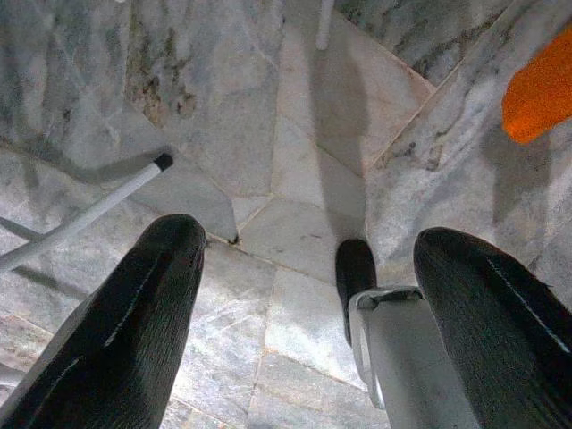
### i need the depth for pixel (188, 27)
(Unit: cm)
Close to 66.5 centimetres.

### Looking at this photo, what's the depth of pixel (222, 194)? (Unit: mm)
Depth: 664 millimetres.

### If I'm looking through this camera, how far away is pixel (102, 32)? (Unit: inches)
Somewhere near 27.3 inches.

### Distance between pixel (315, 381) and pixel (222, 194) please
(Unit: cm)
Roughly 37.4 centimetres in a straight line.

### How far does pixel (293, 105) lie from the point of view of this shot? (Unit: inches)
25.4 inches or so.

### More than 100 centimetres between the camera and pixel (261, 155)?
no

